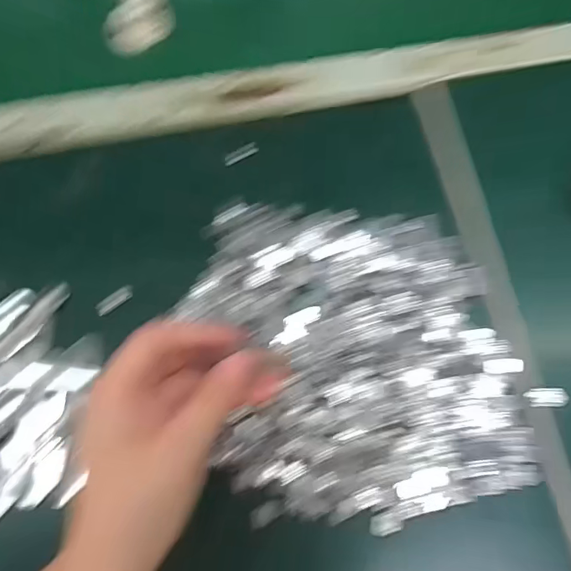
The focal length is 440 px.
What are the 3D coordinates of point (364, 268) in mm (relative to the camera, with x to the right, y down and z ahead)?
(58, -12, 318)

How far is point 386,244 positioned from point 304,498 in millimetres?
181

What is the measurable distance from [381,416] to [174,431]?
0.478 ft

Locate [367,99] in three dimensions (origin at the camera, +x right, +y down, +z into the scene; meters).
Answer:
(0.069, -0.155, 0.364)

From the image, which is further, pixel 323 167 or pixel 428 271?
pixel 323 167

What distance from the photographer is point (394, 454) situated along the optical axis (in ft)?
0.91

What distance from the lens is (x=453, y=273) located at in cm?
31.1

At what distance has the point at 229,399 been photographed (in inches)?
8.47

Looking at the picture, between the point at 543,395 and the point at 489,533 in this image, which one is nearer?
the point at 543,395

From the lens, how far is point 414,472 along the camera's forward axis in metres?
0.27

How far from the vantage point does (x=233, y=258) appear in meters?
0.32

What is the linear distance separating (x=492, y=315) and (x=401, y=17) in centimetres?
85.6

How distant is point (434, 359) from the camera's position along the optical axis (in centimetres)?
29.2

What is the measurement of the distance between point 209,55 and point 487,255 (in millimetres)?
851

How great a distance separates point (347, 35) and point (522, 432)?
0.94m

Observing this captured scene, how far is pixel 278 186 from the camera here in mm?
365

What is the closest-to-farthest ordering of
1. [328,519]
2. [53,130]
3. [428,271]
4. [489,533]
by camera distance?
[328,519] < [428,271] < [53,130] < [489,533]

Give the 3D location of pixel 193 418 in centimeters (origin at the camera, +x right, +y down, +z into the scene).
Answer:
(-4.2, 6.1, 20.1)

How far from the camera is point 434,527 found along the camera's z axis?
1.522 ft

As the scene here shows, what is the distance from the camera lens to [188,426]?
19.9 centimetres

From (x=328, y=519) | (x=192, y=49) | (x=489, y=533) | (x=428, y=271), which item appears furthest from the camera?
(x=192, y=49)

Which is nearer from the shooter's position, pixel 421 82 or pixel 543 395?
pixel 543 395

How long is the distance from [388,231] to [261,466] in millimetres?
186
